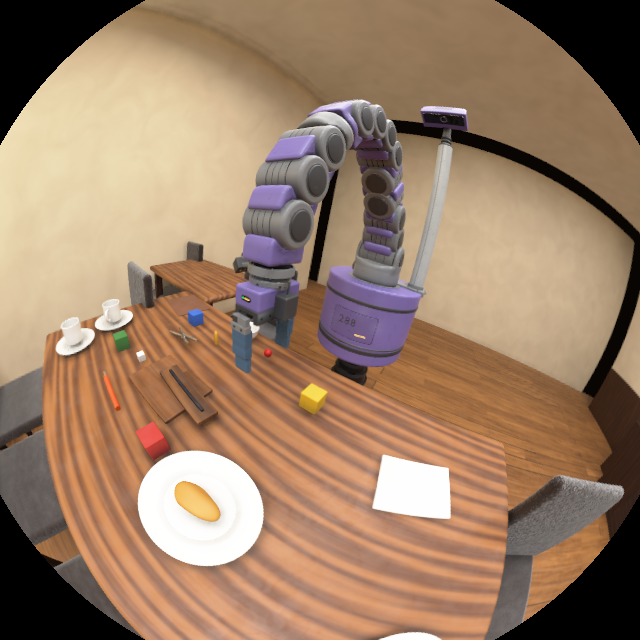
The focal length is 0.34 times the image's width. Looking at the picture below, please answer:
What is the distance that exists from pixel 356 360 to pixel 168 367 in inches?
23.08

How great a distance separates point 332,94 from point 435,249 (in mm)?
2938

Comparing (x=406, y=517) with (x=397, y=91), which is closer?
(x=406, y=517)

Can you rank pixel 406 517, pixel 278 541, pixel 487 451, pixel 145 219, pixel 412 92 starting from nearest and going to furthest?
pixel 278 541 → pixel 406 517 → pixel 487 451 → pixel 145 219 → pixel 412 92

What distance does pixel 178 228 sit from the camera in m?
1.605

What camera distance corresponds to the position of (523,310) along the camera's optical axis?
2.576 m

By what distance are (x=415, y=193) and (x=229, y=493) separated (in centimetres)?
408.6

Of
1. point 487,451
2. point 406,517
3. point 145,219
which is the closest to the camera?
point 406,517

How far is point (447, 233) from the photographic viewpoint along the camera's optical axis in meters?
2.985

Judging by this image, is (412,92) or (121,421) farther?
(412,92)

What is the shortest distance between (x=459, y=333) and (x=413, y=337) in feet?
3.974

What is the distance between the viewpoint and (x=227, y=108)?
1310 mm

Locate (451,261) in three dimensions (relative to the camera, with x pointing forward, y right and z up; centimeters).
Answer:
(308.6, 216.6, 96.4)

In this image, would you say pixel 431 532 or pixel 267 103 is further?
pixel 267 103

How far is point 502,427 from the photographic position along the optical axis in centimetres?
138.4

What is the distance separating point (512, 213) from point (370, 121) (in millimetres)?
3849

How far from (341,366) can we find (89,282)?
195.9 cm

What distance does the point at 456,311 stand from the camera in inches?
128.20

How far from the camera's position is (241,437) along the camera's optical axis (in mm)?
409

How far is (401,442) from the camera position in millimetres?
462

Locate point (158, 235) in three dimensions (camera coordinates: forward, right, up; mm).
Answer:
(1458, -1411, 739)

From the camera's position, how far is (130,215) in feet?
3.771

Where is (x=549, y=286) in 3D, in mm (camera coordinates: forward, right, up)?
(2193, 3835, 560)
